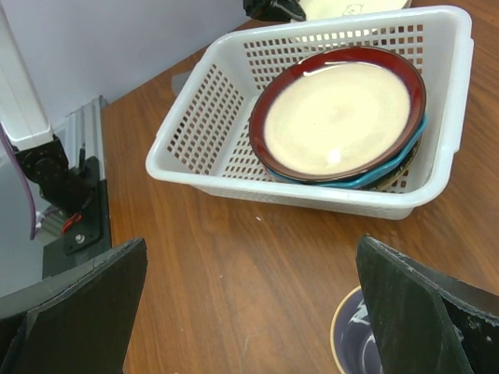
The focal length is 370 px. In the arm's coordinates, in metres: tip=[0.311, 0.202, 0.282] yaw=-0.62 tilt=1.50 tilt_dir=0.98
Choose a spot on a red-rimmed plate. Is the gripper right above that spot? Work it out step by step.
Red-rimmed plate: at (371, 55)
Going straight down, the gripper lands at: (327, 337)
Error right in the image ≈ 0.088 m
Error up in the image ≈ 0.327 m
Image right, in the arm's axes = (cos(yaw), sin(yaw)) = (cos(-0.62), sin(-0.62)) = (0.814, -0.581)
Image up, in the arm's axes = (-sin(yaw), cos(yaw)) = (0.581, 0.814)
Move = error right * image right + error up * image up = 0.088 * (0.814, -0.581) + 0.327 * (0.581, 0.814) = (0.262, 0.215) m
Goal = tip + move = (0.311, 0.202) + (0.262, 0.215) = (0.573, 0.417) m
Distance to move = sqrt(0.262^2 + 0.215^2) = 0.339 m
Lined up (within 0.02 m)? 0.339 >= 0.02, so no
